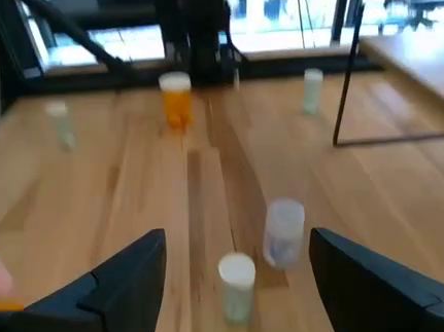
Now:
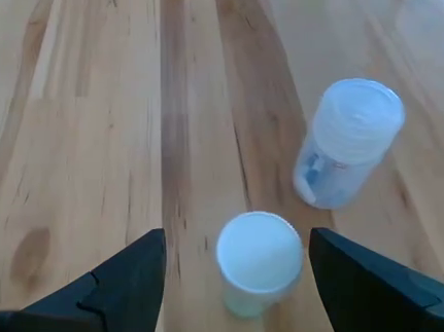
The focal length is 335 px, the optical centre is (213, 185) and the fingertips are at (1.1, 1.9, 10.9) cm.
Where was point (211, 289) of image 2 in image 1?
[217, 310]
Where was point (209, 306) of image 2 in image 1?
[216, 320]
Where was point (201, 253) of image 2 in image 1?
[211, 292]
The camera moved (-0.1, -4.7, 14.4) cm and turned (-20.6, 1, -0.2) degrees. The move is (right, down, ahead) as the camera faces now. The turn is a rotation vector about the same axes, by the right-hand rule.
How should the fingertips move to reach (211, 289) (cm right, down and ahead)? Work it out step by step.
In image 1: (217, 310)
Lens distortion: small
Corrected for the turn = (217, 310) rotated by (20.6, -1, 0.2) degrees = (211, 184)
Parallax in y = 184 − 289 = -105 px
Pixels from centre = 184 − 185 = -1 px
Depth = (focal length × move down − pixels from centre × move ahead) ÷ parallax = (335 × (-4.7) − (-1) × 14.4) ÷ (-105) = (-1574.5 − (-14.4)) ÷ (-105) = -1560.1 ÷ (-105) = 14.9 cm
Right of the camera = (x − centre x) × depth ÷ focal length = (211 − 213) × 14.9 ÷ 335 = -0.1 cm
Down from the camera = (y − centre y) × depth ÷ focal length = (289 − 185) × 14.9 ÷ 335 = 4.6 cm
From the fingertips = (right, down, depth) − fingertips = (-0.1, 4.6, 14.9) − (1.1, 1.9, 10.9) = (-1.2, 2.7, 4.0) cm
Would closing now pinch that exact spot? no
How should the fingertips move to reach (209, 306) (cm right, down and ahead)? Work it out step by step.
In image 1: (216, 320)
Lens distortion: small
Corrected for the turn = (216, 320) rotated by (20.6, -1, 0.2) degrees = (210, 193)
Parallax in y = 193 − 306 = -113 px
Pixels from centre = 193 − 185 = 8 px
Depth = (focal length × move down − pixels from centre × move ahead) ÷ parallax = (335 × (-4.7) − 8 × 14.4) ÷ (-113) = (-1574.5 − 115.2) ÷ (-113) = -1689.7 ÷ (-113) = 15.0 cm
Right of the camera = (x − centre x) × depth ÷ focal length = (209 − 213) × 15.0 ÷ 335 = -0.2 cm
Down from the camera = (y − centre y) × depth ÷ focal length = (306 − 185) × 15.0 ÷ 335 = 5.4 cm
From the fingertips = (right, down, depth) − fingertips = (-0.2, 5.4, 15.0) − (1.1, 1.9, 10.9) = (-1.3, 3.5, 4.1) cm
Would closing now pinch that exact spot? no
